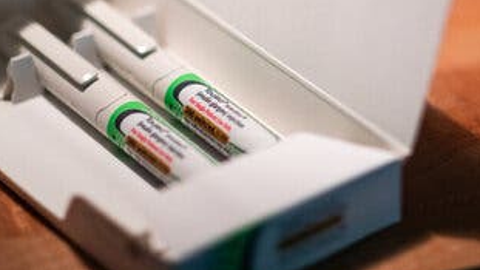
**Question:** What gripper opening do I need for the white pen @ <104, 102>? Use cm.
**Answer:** 1.8

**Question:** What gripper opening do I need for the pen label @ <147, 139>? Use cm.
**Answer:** 1.6

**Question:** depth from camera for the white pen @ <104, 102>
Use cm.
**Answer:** 82.4

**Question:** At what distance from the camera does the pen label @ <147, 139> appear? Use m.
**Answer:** 0.801

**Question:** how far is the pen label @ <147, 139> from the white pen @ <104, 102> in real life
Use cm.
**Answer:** 3.2

